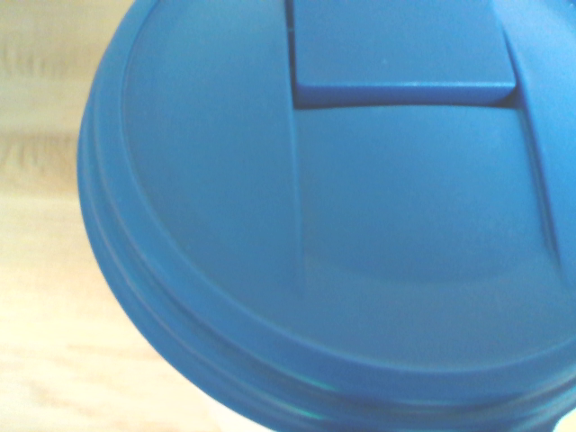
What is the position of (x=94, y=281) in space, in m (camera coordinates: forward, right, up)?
(0.379, -0.135, -0.048)

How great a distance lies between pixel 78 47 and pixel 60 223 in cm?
15.1

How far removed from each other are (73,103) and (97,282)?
0.479ft

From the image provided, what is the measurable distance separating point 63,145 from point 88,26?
0.358ft

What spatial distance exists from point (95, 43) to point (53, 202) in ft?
0.457

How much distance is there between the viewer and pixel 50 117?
1.384ft

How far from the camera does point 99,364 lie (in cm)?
35.8

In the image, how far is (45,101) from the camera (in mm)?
426

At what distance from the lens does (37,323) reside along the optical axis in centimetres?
36.7

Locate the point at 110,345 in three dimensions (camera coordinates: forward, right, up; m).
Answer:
(0.363, -0.118, -0.088)

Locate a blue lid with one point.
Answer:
[342, 226]

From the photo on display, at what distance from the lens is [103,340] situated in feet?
1.194

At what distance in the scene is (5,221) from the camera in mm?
390

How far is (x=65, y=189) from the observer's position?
40.2 centimetres

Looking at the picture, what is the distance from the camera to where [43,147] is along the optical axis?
413 mm
